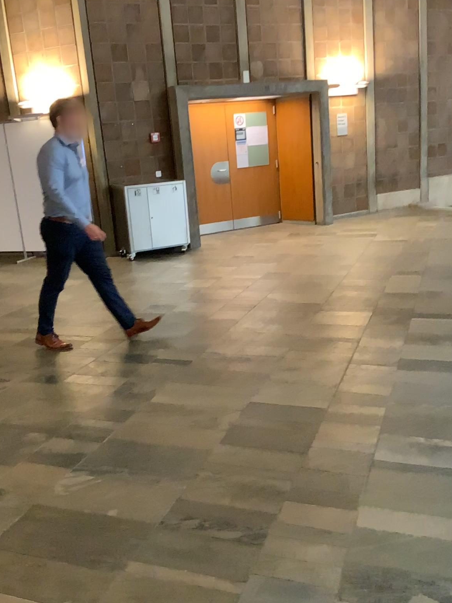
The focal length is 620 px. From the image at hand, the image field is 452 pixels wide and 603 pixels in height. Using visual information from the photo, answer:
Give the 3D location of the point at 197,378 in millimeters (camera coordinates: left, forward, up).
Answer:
(182, 4000, -493)

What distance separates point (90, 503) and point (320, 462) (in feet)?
3.45

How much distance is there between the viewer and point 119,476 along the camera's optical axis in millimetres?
2891

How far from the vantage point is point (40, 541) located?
2458 millimetres

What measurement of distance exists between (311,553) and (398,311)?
3.05 meters

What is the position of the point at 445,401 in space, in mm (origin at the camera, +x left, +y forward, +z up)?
(-1195, 3407, -543)

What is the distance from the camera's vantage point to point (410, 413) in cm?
330

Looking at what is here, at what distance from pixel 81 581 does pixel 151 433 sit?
113 centimetres

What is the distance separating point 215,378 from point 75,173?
177 cm

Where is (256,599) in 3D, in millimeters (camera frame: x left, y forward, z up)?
(-99, 2065, -983)

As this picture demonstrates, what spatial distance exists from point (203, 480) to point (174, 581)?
0.67 metres

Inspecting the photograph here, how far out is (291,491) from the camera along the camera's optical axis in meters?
2.68

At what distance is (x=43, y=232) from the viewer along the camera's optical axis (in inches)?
179

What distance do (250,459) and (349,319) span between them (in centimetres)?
218

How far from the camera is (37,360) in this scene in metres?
4.55

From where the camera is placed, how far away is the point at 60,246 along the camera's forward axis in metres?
4.53

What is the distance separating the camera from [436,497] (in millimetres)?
2550

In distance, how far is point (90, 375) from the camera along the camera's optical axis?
166 inches
